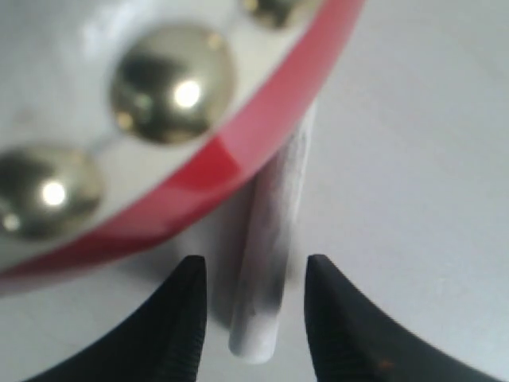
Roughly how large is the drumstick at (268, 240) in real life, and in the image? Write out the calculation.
Actual size ≈ 6.9 cm
Edges: (248, 362), (285, 145)
Size in pixels = √((285 - 248)² + (362 - 145)²) = 220 px
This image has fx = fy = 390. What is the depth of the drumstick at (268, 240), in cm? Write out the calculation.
Distance from the camera = focal length · actual size / size in pixels = 390 · 6.9 / 220 = 12.2 cm
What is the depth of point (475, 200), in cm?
13.6
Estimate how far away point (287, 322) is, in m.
0.134
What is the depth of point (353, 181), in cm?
13.2
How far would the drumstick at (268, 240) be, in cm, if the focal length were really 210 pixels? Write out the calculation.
Distance from the camera = focal length · actual size / size in pixels = 210 · 6.9 / 220 = 6.6 cm
